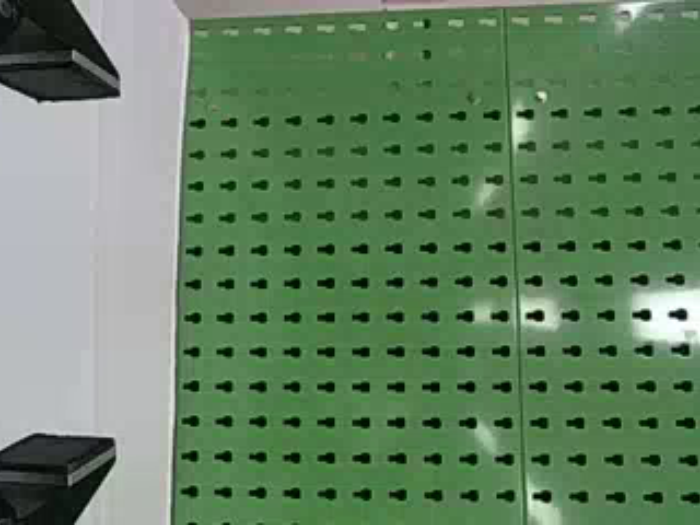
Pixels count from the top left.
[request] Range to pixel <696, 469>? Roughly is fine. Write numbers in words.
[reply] Sixty-five centimetres.
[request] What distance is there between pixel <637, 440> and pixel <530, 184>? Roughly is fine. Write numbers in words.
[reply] Thirty-nine centimetres.
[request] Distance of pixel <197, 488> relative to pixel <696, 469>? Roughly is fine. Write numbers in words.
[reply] Seventy centimetres.
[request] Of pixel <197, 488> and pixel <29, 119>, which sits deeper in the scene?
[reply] Pixel <197, 488>.
